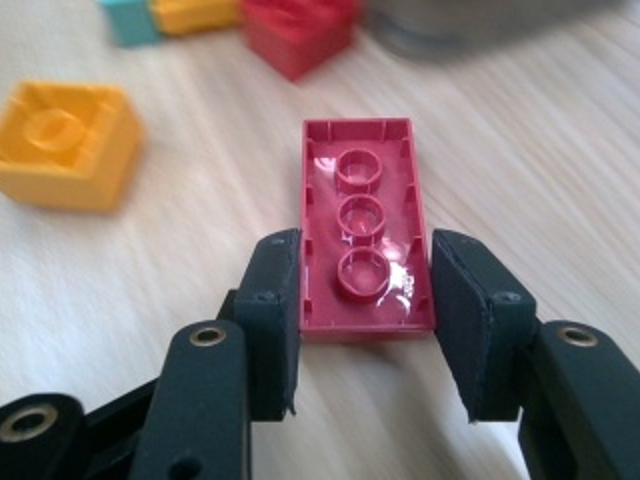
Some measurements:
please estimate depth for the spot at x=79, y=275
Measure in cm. 12.4 cm
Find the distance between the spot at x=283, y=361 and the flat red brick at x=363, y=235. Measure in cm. 3.7 cm
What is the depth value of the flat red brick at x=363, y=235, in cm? 9.8 cm
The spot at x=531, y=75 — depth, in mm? 154 mm
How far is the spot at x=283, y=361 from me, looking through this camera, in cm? 7.2 cm
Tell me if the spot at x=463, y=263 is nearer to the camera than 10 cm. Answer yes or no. yes
